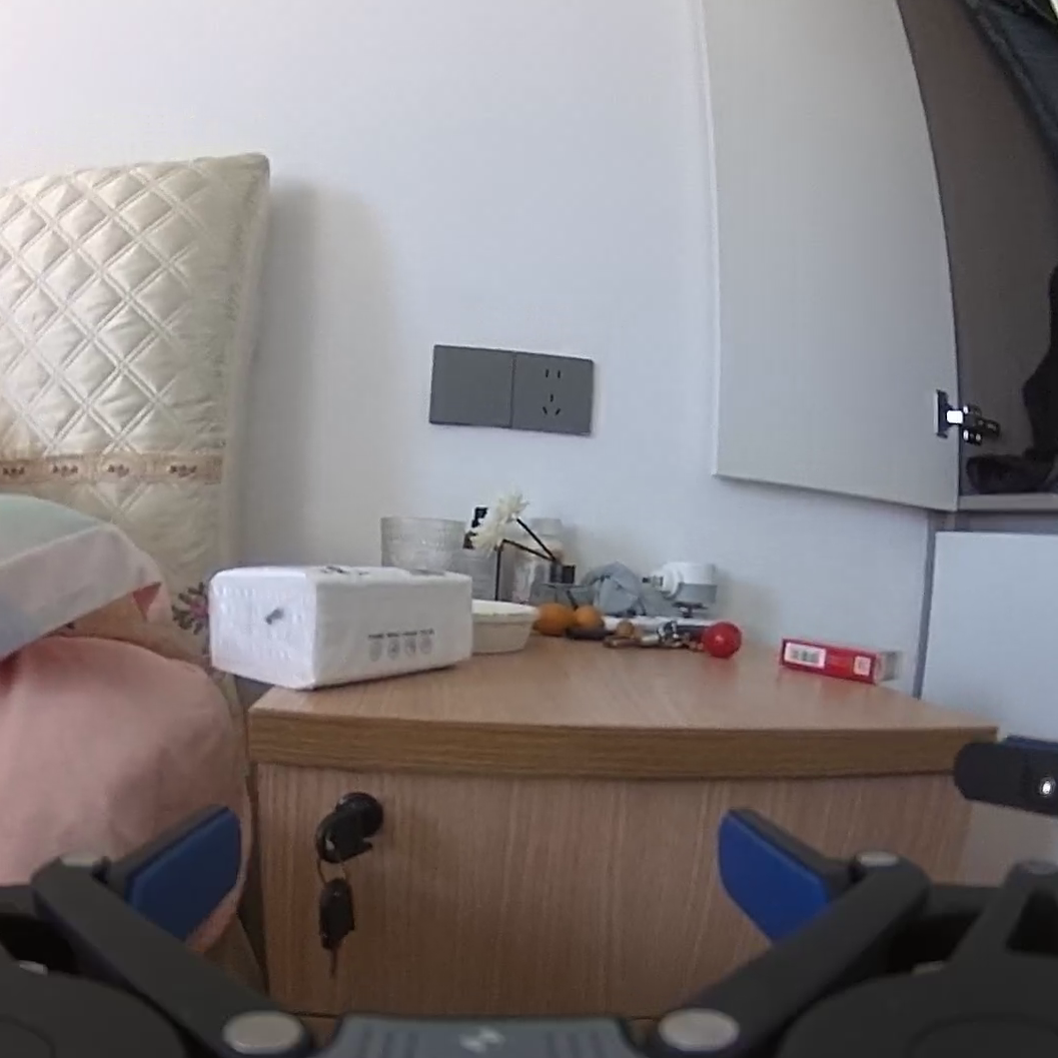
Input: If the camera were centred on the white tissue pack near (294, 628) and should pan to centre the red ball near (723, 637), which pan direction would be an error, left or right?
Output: left
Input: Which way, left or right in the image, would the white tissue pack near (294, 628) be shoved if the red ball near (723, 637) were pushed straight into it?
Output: left
